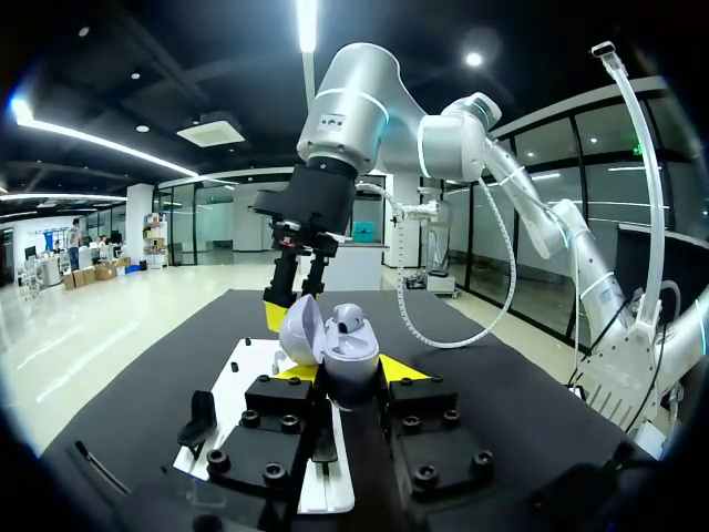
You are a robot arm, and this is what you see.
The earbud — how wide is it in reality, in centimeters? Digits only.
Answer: 1.5
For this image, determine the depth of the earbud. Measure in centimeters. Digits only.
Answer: 11.6
